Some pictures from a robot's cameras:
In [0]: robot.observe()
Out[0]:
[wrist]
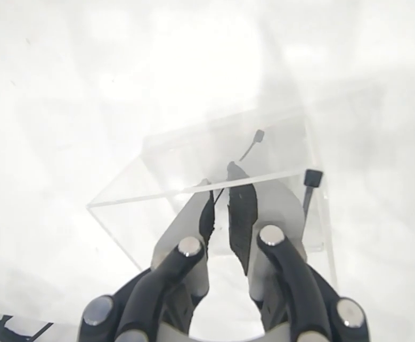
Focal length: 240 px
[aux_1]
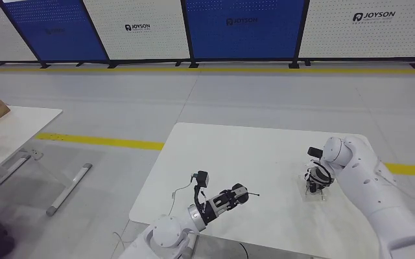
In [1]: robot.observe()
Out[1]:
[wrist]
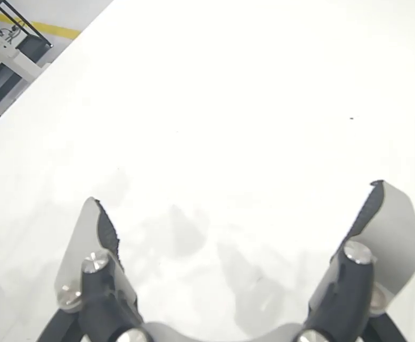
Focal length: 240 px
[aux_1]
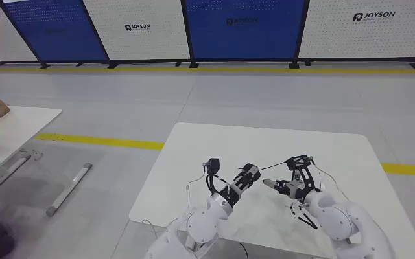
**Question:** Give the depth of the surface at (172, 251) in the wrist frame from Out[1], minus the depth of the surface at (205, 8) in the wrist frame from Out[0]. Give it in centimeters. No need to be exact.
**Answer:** 16

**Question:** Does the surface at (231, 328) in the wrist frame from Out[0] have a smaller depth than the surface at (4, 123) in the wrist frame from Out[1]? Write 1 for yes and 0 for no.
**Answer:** 1

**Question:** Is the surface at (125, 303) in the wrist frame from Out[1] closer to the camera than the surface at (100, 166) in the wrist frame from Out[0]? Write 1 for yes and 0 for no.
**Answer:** 1

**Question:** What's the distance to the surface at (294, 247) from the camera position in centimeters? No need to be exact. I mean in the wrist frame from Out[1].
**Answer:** 20

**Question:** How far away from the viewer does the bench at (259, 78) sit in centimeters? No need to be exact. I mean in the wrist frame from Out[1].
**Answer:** 30

